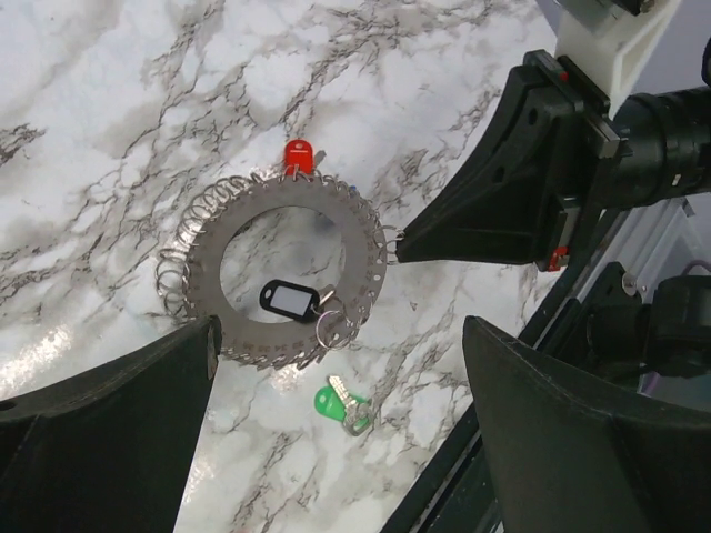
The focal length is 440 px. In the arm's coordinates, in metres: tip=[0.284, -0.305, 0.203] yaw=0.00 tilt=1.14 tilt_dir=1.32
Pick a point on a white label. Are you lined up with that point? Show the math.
White label: at (287, 297)
Spot straight below the gripper: (248, 342)
Gap right in the picture ≈ 0.021 m
Gap up in the picture ≈ 0.028 m
Picture right, in the arm's axes = (cos(yaw), sin(yaw)) = (cos(0.00), sin(0.00)) = (1.000, 0.000)
Picture up, in the arm's axes = (-sin(yaw), cos(yaw)) = (0.000, 1.000)
Move = gap right · picture right + gap up · picture up = 0.021 · (1.000, 0.000) + 0.028 · (0.000, 1.000) = (0.021, 0.028) m
Goal = tip + move = (0.284, -0.305) + (0.021, 0.028) = (0.305, -0.277) m
Length of the move = √(0.021² + 0.028²) = 0.035 m
Lined up (within 0.02 m)? 0.035 ≥ 0.02, so no
